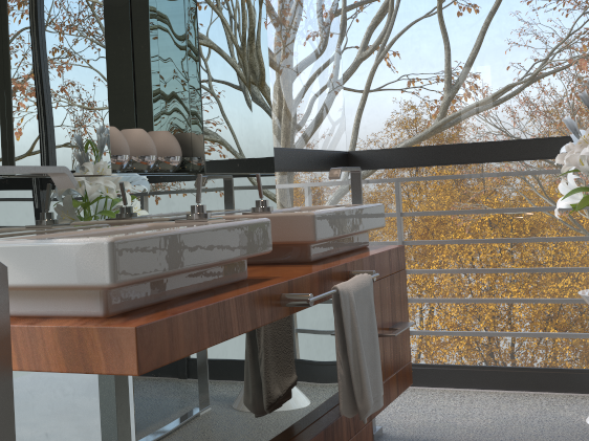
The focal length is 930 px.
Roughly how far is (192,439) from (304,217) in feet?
2.99

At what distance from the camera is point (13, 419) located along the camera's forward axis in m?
1.53

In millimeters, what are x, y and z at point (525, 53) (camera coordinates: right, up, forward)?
(1474, 1071, 6056)

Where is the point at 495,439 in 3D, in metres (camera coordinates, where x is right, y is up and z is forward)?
(0.70, -0.77, 3.41)

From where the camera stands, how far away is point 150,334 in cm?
160

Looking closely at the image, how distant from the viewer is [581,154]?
342 cm

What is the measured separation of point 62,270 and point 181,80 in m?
1.33

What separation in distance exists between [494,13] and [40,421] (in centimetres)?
1502

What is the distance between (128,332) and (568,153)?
7.78 feet

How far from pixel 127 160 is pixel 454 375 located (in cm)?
226

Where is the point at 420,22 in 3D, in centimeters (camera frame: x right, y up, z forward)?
(87, 137, 647)

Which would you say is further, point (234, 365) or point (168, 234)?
point (234, 365)

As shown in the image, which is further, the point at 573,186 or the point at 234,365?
the point at 573,186

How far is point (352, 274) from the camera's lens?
2.66 meters

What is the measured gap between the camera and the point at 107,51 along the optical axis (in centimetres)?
277

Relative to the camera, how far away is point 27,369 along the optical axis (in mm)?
1634

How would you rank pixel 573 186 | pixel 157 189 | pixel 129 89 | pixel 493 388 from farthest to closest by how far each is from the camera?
pixel 493 388 > pixel 573 186 > pixel 129 89 > pixel 157 189

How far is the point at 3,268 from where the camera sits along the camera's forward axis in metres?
1.51

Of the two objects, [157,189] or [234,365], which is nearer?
[234,365]

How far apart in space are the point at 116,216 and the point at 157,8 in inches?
32.3

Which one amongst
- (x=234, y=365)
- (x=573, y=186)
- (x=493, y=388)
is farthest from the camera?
(x=493, y=388)

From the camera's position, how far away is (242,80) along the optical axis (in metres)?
3.14

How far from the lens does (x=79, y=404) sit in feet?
5.49
